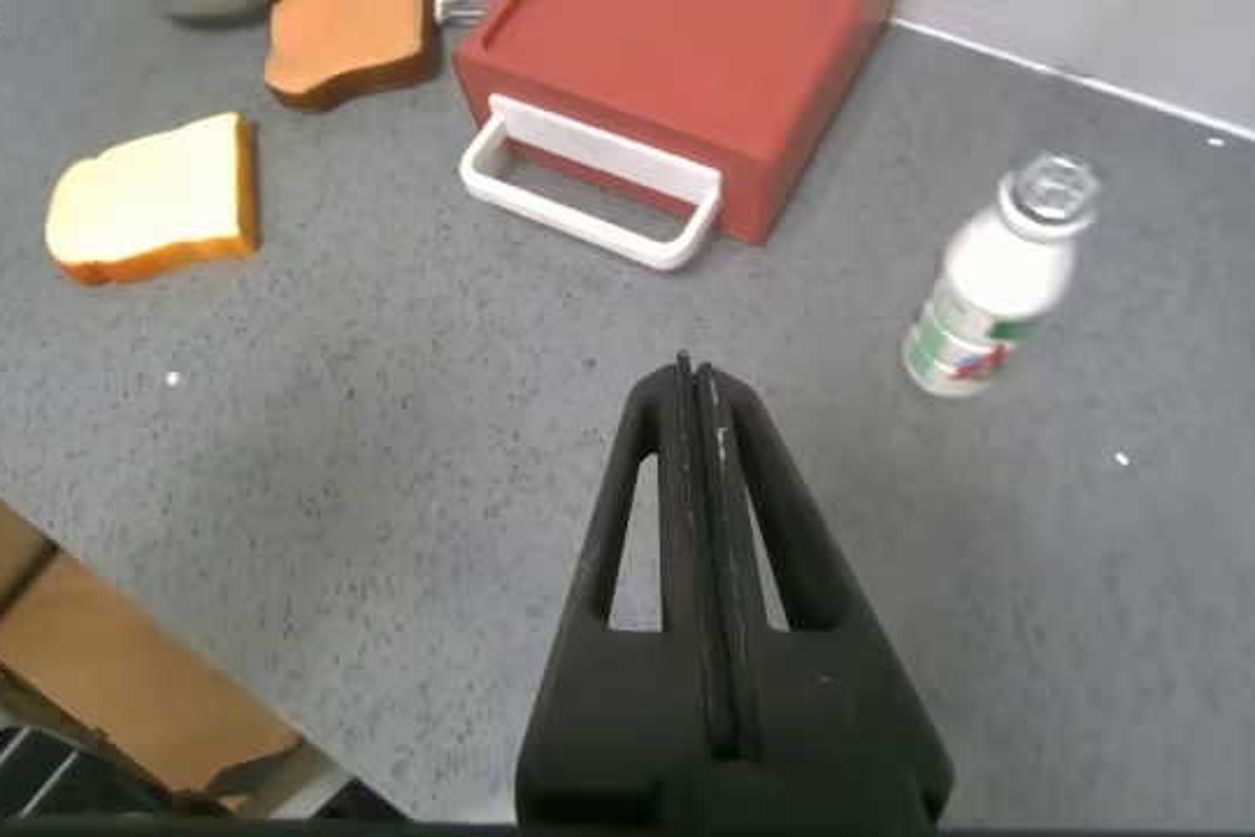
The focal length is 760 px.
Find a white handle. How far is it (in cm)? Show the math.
Pixel: (551, 131)
Endpoints: (572, 234), (608, 133)
Size in pixels = sqrt((608 - 572)^2 + (234 - 133)^2) = 107 px
Actual size ≈ 6.1 cm
Distance = focal length * actual size / size in pixels = 760 * 6.1 / 107 = 43.3 cm
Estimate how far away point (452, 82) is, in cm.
52.5
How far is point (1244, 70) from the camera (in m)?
0.42
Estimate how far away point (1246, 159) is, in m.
0.44
